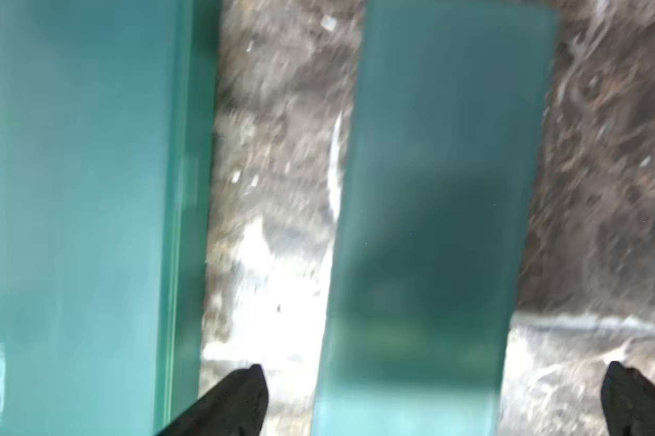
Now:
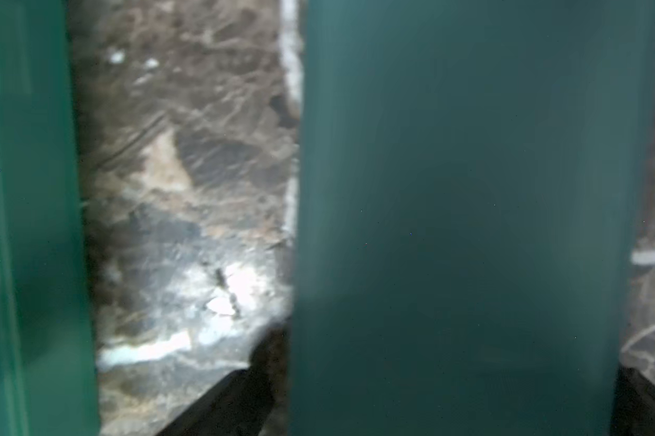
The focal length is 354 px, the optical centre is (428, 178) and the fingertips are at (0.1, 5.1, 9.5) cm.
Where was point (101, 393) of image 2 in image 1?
[200, 374]
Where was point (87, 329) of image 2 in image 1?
[199, 333]
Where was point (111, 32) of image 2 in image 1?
[233, 165]
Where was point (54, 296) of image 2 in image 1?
[187, 313]
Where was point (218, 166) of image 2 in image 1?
[285, 243]
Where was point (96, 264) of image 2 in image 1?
[208, 295]
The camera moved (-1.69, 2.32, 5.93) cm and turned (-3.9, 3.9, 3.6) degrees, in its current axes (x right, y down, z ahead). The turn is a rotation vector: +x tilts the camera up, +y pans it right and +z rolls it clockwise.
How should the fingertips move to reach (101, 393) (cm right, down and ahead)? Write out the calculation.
Same point in image 1: (200, 374)
Lens distortion: small
Without the rotation = (200, 374) rotated by (3.9, -3.9, -3.6) degrees = (186, 366)
Parallax in x = 186 - 101 = 85 px
Pixels from centre = 186 - 428 = -242 px
Depth = (focal length * move right - pixels from centre * move ahead) / parallax = (354 * (-1.69) - (-242) * 5.93) / 85 = (-598.26 - (-1435.06)) / 85 = 836.8 / 85 = 9.8 cm
Right of the camera: about -9.1 cm
Down from the camera: about 5.6 cm
Offset = (right, down, depth) - fingertips = (-9.1, 5.6, 9.8) - (0.1, 5.1, 9.5) = (-9.2, 0.5, 0.3) cm
Between the fingers? no
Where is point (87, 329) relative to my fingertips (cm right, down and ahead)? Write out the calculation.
Same point in image 1: (199, 333)
Lens distortion: small
Without the rotation = (199, 333) rotated by (3.9, -3.9, -3.6) degrees = (180, 326)
Parallax in x = 180 - 87 = 93 px
Pixels from centre = 180 - 428 = -248 px
Depth = (focal length * move right - pixels from centre * move ahead) / parallax = (354 * (-1.69) - (-248) * 5.93) / 93 = (-598.26 - (-1470.64)) / 93 = 872.38 / 93 = 9.4 cm
Right of the camera: about -9.1 cm
Down from the camera: about 3.8 cm
Offset = (right, down, depth) - fingertips = (-9.1, 3.8, 9.4) - (0.1, 5.1, 9.5) = (-9.2, -1.3, -0.1) cm
Between the fingers? no
